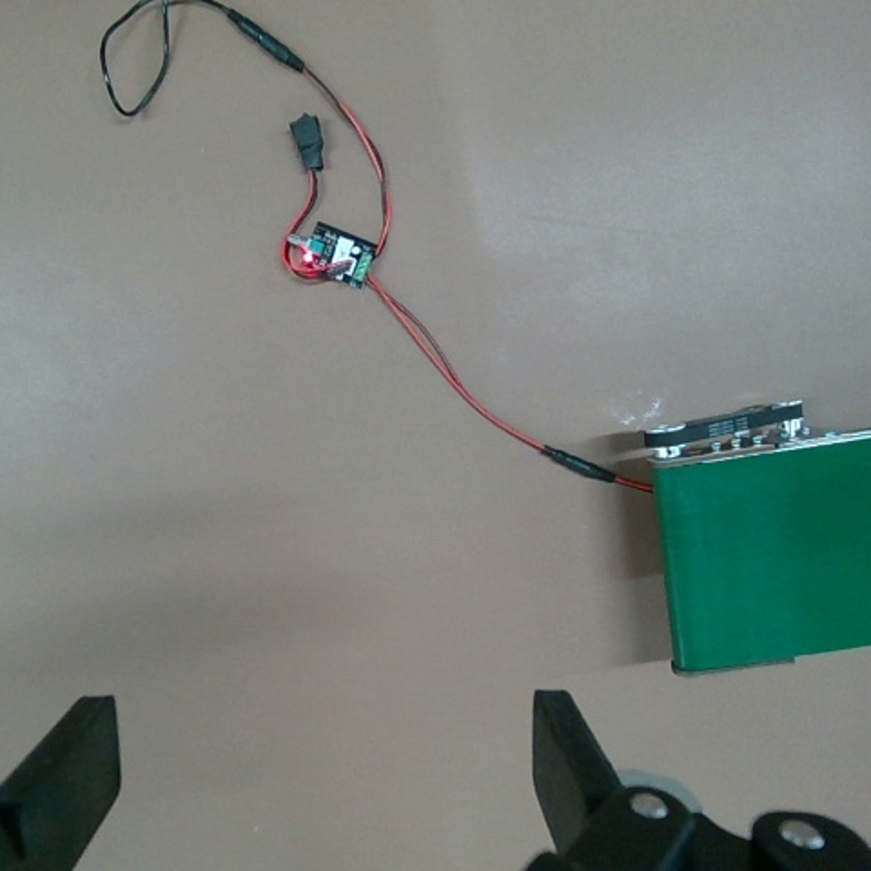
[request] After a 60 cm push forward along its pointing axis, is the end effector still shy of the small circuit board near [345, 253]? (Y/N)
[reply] N
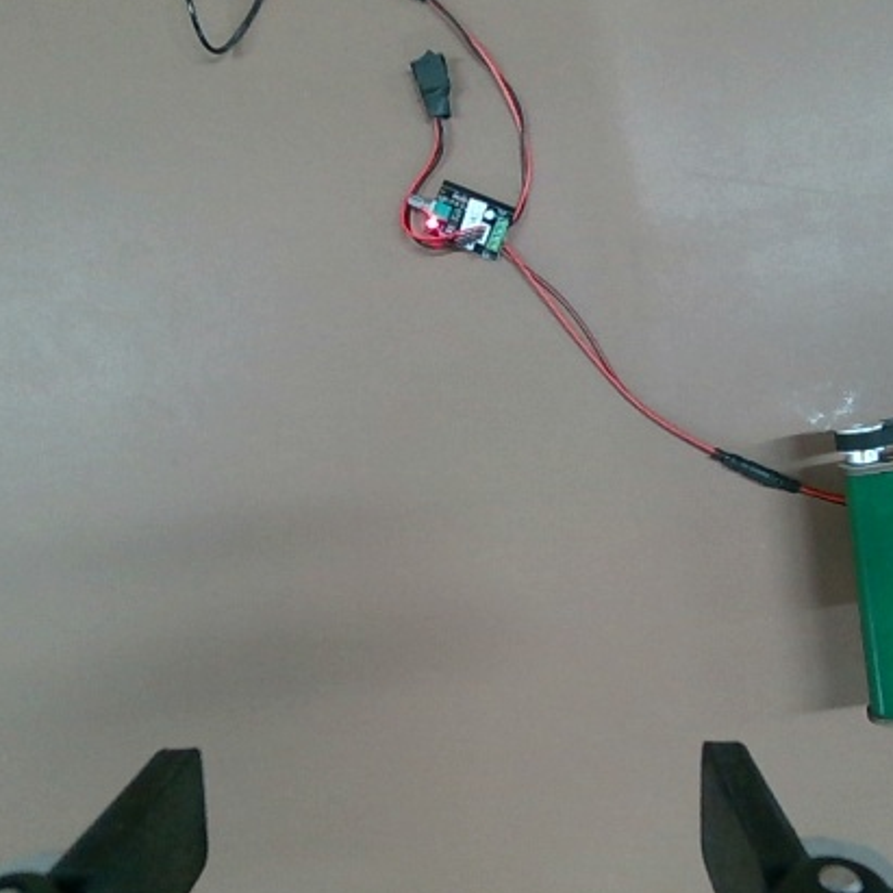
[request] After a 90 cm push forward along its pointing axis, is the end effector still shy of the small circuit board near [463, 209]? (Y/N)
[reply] N
